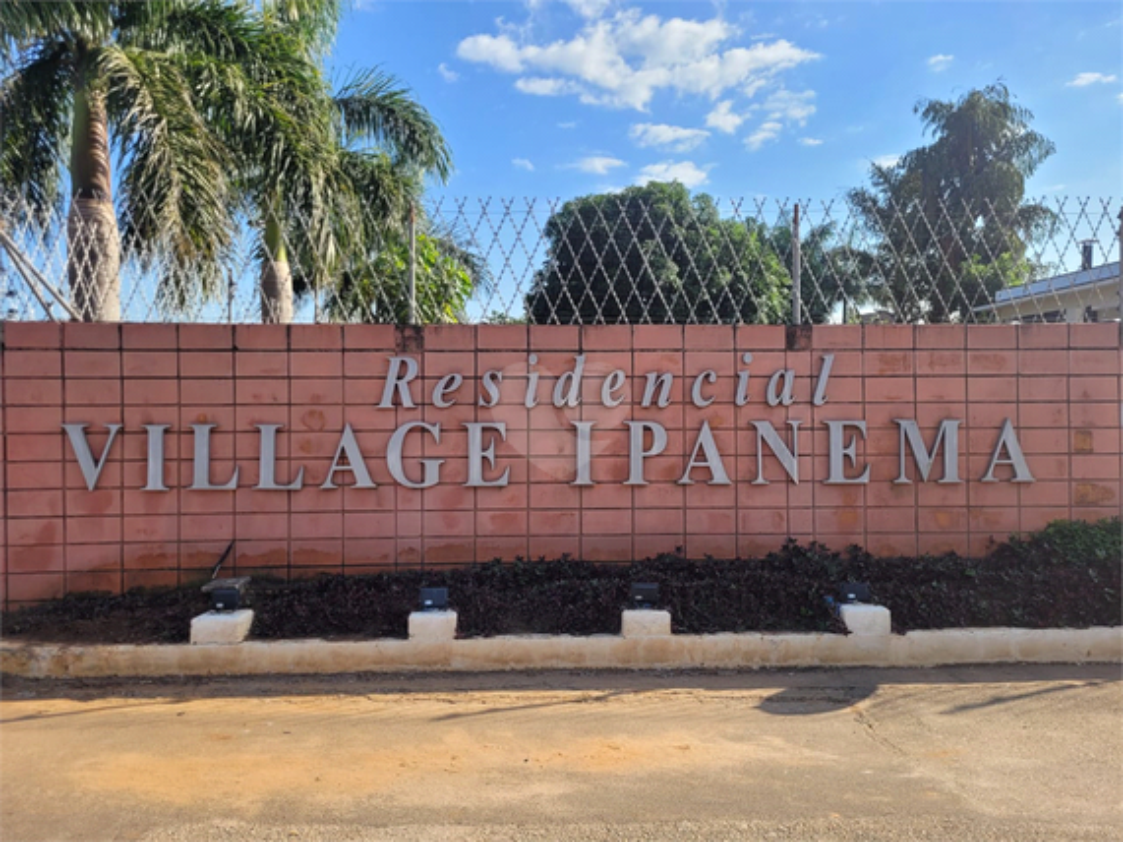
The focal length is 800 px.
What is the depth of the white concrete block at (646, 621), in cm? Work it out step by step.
Edge pixels: (621, 624), (671, 622)
Actual size ≈ 30.8 cm
Size in the image = √((671 − 621)² + (624 − 622)²) = 50 px
Depth = focal length × actual size / size in the image = 800 × 30.8 / 50 = 492.8 cm
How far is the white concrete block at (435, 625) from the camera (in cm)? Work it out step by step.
Edge pixels: (407, 625), (457, 625)
Actual size ≈ 29.9 cm
Size in the image = 457 − 407 = 50 px
Depth = focal length × actual size / size in the image = 800 × 29.9 / 50 = 478.4 cm
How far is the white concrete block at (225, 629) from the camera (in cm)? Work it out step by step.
Edge pixels: (189, 627), (252, 625)
Actual size ≈ 37.5 cm
Size in the image = √((252 − 189)² + (627 − 625)²) = 63 px
Depth = focal length × actual size / size in the image = 800 × 37.5 / 63 = 476.2 cm
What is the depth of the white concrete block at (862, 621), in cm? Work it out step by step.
Edge pixels: (840, 618), (891, 618)
Actual size ≈ 31.6 cm
Size in the image = 891 − 840 = 51 px
Depth = focal length × actual size / size in the image = 800 × 31.6 / 51 = 495.7 cm
